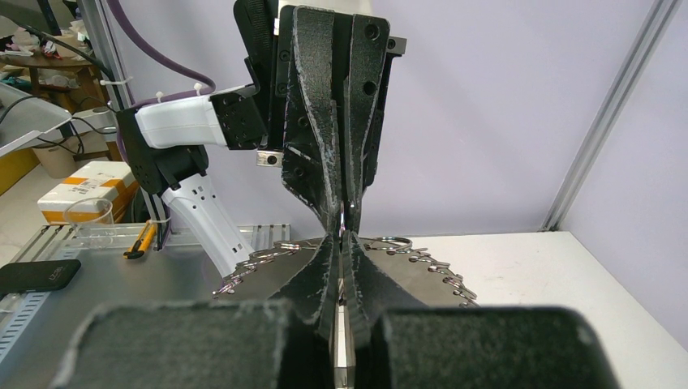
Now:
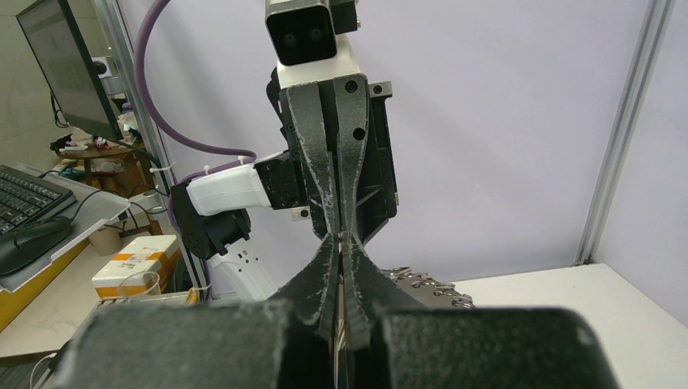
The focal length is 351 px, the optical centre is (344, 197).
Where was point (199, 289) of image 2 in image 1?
[157, 222]
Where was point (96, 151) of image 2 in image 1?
[43, 59]
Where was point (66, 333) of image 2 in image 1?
[11, 254]
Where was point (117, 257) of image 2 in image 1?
[67, 180]
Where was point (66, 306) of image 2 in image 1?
[13, 228]
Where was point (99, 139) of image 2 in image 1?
[47, 46]
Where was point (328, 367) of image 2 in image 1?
on the gripper
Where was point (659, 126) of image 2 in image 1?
[653, 99]
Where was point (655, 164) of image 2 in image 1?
[640, 139]
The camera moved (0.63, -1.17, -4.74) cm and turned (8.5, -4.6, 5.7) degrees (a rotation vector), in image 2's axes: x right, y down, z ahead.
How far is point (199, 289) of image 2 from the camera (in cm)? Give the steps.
In image 1: (157, 222)
Lens distortion: small
Corrected for the turn = (157, 222) rotated by (-8.5, 4.6, -5.7) degrees = (193, 290)
Shift in x = 193 - 199 = -6 px, too small to triangulate
Depth ~ 86.7 cm
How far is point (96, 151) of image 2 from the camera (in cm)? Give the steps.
In image 1: (43, 59)
Lens distortion: small
Corrected for the turn = (43, 59) rotated by (-8.5, 4.6, -5.7) degrees = (90, 148)
Shift in x = 90 - 96 = -6 px, too small to triangulate
Depth ~ 233.2 cm
